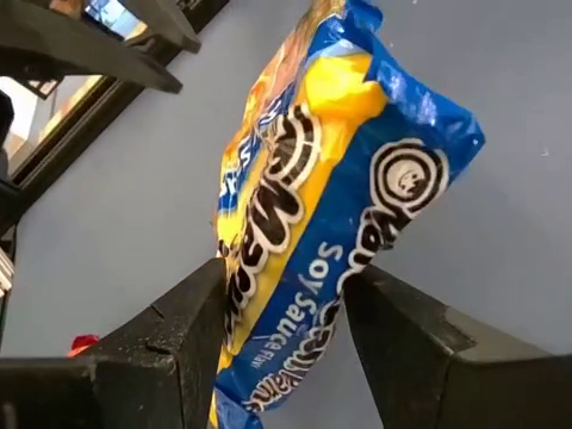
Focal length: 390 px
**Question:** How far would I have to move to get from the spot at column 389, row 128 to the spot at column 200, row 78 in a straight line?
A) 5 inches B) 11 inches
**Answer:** B) 11 inches

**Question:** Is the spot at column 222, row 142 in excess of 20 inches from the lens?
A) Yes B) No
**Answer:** B) No

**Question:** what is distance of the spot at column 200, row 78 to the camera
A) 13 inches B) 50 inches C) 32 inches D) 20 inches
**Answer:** A) 13 inches

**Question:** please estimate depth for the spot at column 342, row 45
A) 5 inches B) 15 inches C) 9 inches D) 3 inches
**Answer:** D) 3 inches

